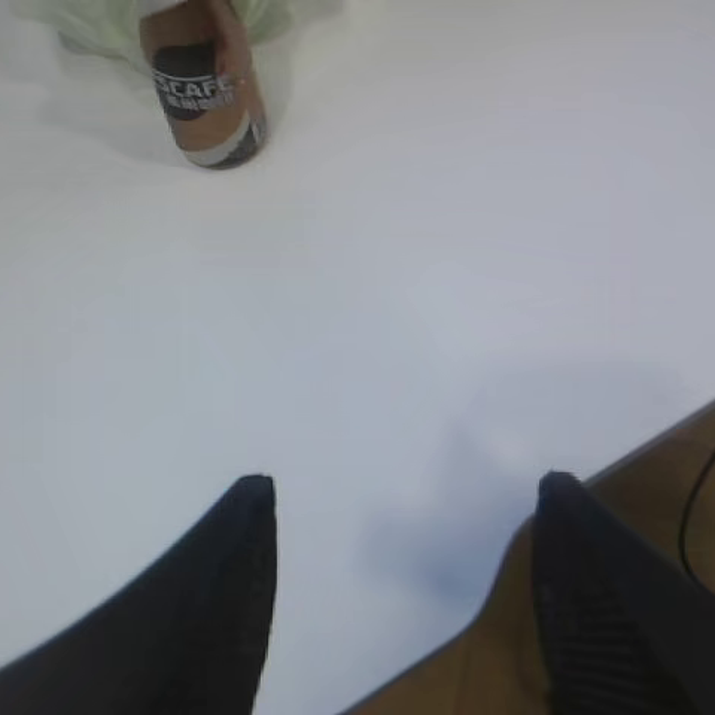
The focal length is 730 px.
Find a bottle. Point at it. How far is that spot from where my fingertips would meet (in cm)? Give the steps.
Where the fingertips would meet: at (405, 525), depth ≈ 12.0 cm
Bottle: at (197, 48), depth ≈ 38.5 cm
Forward = object depth - fingertip depth = 38.5 - 12.0 = 26.5 cm
Right of the fingertips ≈ -10.4 cm
Down from the fingertips ≈ -18.0 cm
Straight-line distance = √(forward² + right² + down²) = √(26.5² + (-10.4)² + (-18.0)²) = 33.7 cm
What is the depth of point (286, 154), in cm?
46.2
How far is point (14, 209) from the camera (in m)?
0.442
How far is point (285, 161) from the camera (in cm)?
45.8
